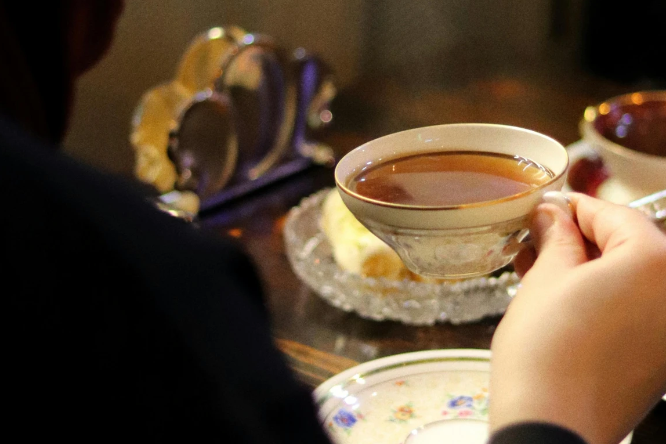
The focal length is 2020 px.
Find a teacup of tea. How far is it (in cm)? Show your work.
Pixel: (451, 193)
Edge pixels: (344, 201), (563, 182)
Size in pixels = √((563 - 344)² + (201 - 182)²) = 220 px
Real size ≈ 8.4 cm
Distance from the camera = focal length · real size / size in pixels = 2020 · 8.4 / 220 = 77.1 cm
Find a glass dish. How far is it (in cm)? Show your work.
Pixel: (388, 290)
Edge pixels: (288, 249), (500, 314)
Size in pixels = √((500 - 288)² + (314 - 249)²) = 222 px
Real size ≈ 10.6 cm
Distance from the camera = focal length · real size / size in pixels = 2020 · 10.6 / 222 = 96.5 cm
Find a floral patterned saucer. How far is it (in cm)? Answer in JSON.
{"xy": [417, 426], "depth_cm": 86.1}
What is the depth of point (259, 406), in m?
0.572
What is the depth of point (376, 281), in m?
0.961
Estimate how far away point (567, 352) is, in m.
0.716
